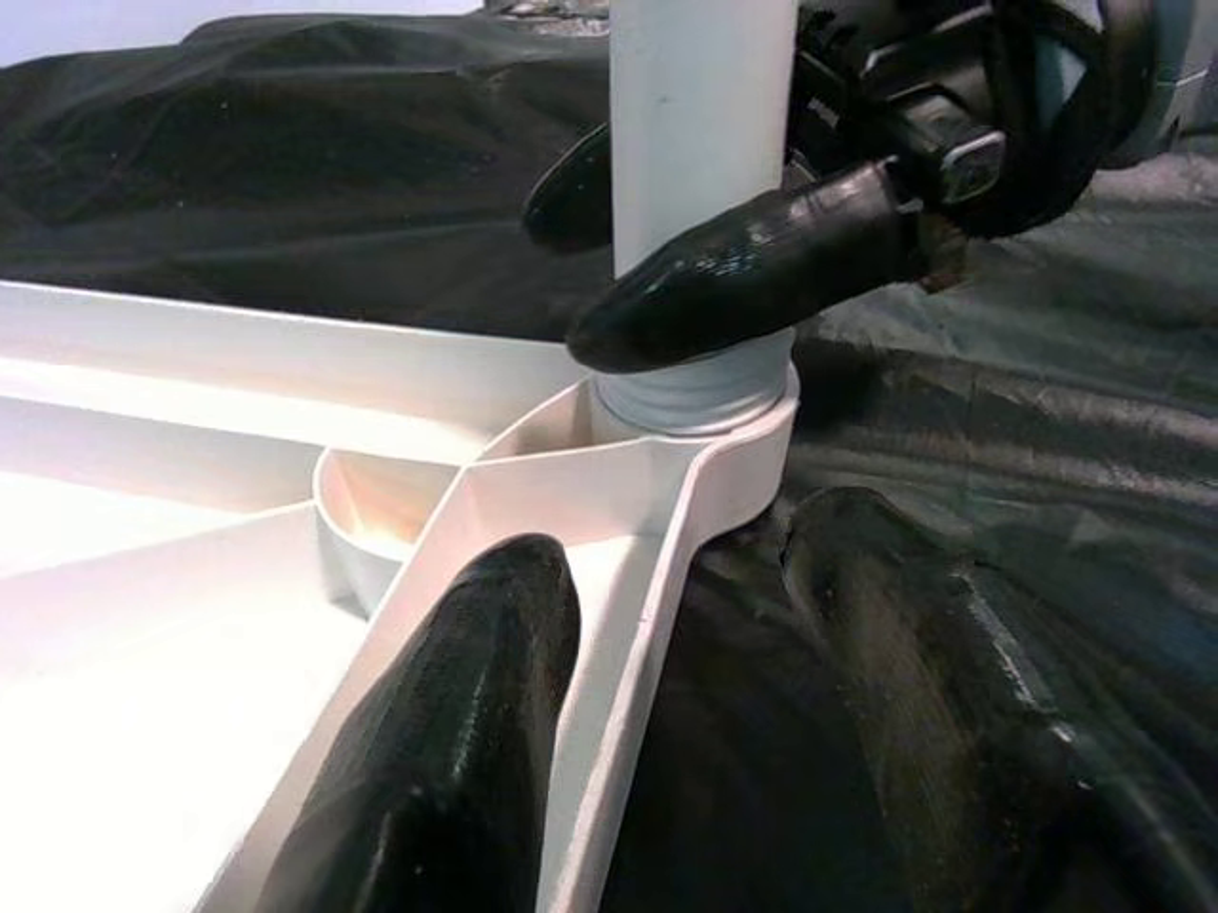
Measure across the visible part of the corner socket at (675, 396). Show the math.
Actual span ≈ 4.6 cm
Opposite edges: (602, 411), (787, 374)
Span in pixels = sqrt((787 - 602)^2 + (411 - 374)^2) = 189 px
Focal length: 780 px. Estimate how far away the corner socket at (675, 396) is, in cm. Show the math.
Distance = focal length * actual span / span in pixels = 780 * 4.6 / 189 = 19.0 cm
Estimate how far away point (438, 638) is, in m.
0.07
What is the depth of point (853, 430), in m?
0.23
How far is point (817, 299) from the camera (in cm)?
16.9
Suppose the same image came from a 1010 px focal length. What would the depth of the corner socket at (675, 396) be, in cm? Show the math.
Distance = focal length * actual span / span in pixels = 1010 * 4.6 / 189 = 24.6 cm
